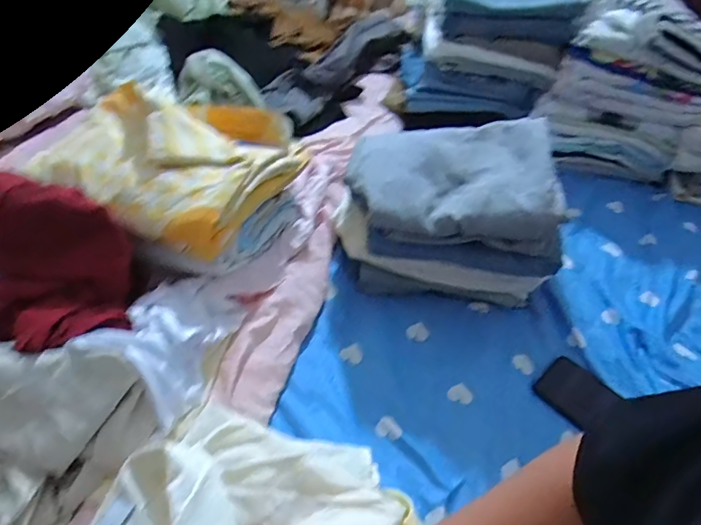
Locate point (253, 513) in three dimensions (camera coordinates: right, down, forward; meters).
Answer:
(-0.091, 0.234, 0.441)

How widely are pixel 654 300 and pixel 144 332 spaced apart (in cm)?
74.1

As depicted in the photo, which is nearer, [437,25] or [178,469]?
[178,469]

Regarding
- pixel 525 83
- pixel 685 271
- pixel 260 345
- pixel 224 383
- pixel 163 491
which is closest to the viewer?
pixel 163 491

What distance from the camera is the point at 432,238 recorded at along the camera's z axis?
1.992 ft

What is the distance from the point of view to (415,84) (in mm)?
1010

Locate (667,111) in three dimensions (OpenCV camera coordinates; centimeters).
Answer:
(58.2, -27.8, 87.0)

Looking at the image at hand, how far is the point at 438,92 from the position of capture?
39.66 inches

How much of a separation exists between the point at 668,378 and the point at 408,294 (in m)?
0.374

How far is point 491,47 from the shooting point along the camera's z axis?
927mm

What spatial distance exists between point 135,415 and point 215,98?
761 millimetres

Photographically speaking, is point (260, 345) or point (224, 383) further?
point (260, 345)

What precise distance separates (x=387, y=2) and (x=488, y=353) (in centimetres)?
124.5

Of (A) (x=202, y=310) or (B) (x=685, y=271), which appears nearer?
(A) (x=202, y=310)

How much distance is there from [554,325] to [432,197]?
0.276 m

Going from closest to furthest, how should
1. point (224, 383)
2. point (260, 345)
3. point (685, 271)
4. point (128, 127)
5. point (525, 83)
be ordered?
point (224, 383)
point (260, 345)
point (128, 127)
point (685, 271)
point (525, 83)

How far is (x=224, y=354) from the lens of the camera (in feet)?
1.840

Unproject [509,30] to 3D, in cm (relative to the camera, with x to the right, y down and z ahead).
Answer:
(30.6, -44.9, 91.5)

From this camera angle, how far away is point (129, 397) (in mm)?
461

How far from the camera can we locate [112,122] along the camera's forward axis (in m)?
0.675

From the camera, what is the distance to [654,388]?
64.4cm

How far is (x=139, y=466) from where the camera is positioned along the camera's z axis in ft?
1.394

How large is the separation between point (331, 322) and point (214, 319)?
164 millimetres
